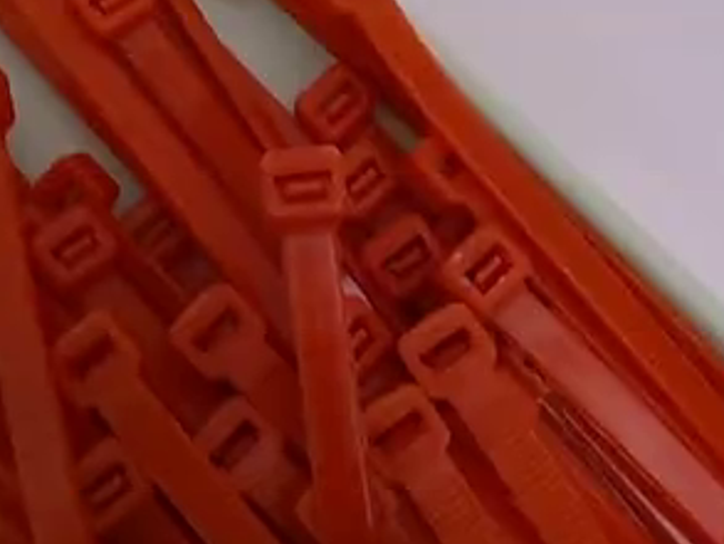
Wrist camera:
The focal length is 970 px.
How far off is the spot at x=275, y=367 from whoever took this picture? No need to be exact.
11 centimeters
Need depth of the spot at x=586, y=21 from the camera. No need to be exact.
14 centimeters
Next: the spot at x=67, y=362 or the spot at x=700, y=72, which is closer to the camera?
the spot at x=67, y=362
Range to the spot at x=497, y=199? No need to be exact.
11 centimeters
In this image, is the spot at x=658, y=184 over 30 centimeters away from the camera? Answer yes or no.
no
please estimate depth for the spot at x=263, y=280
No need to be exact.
11 centimeters
